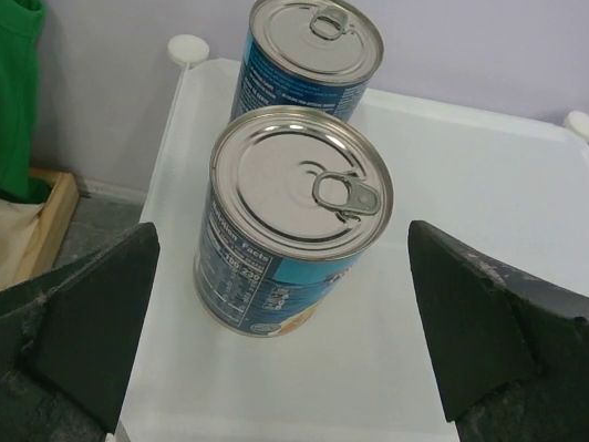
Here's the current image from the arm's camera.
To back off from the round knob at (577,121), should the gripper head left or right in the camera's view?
left
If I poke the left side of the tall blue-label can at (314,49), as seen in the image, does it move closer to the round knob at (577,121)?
yes
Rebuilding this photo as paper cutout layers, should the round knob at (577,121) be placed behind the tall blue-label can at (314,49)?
yes
